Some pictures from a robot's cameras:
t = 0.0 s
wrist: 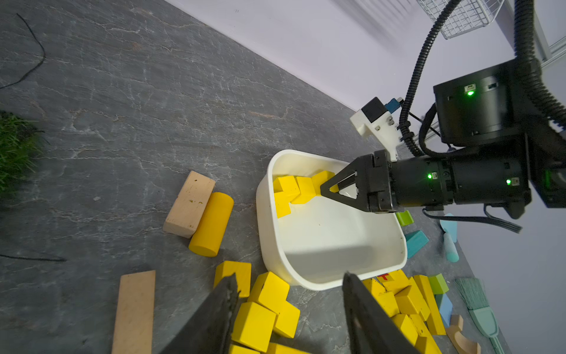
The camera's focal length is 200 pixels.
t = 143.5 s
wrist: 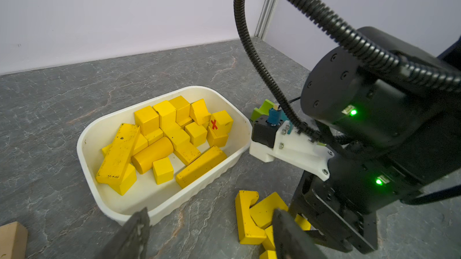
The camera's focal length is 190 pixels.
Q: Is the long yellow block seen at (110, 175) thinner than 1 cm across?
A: no
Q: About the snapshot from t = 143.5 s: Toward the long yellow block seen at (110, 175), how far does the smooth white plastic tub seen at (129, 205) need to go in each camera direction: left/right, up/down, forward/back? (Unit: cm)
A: left 1.6 cm / up 4.6 cm / back 2.2 cm
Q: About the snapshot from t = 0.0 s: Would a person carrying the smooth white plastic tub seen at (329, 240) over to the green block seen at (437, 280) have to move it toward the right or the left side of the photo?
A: right
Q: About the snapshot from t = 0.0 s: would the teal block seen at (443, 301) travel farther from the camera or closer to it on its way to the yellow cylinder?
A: closer
